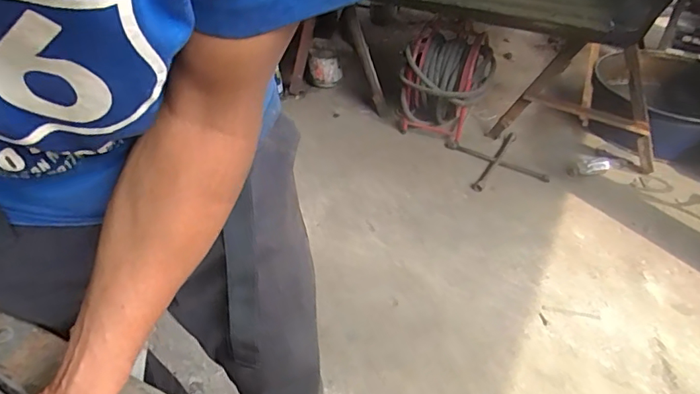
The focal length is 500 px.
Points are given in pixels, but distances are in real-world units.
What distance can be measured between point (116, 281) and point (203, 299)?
0.669 feet

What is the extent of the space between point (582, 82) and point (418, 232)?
3.060ft

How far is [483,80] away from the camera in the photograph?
1713 mm

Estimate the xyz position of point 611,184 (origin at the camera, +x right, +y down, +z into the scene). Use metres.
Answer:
(0.854, -0.043, 1.616)

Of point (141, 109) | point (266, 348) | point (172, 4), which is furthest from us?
point (266, 348)

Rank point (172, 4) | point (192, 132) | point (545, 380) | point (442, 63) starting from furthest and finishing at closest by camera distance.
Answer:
point (442, 63)
point (545, 380)
point (192, 132)
point (172, 4)

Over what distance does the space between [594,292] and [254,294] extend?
1082 millimetres

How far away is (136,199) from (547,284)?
48.13 inches

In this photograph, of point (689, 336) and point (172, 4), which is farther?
point (689, 336)

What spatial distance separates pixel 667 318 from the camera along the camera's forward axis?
1263 millimetres

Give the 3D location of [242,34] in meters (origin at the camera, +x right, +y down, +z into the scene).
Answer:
(-0.060, -0.091, 0.276)

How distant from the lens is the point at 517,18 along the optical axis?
4.461ft

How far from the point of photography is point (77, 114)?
0.262 metres

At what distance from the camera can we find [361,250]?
1404mm

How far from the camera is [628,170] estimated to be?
1694 millimetres

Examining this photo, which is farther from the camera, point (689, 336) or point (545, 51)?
point (545, 51)

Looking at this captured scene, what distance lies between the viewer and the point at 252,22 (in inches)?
10.65

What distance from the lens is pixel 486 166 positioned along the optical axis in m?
1.656

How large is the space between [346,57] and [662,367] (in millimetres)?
1449

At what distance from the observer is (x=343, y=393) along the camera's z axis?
111.7cm

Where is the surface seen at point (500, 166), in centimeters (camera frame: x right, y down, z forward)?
(50.5, -10.4, 165.9)

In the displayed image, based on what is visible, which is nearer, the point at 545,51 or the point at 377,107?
the point at 377,107

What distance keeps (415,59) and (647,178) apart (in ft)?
2.898
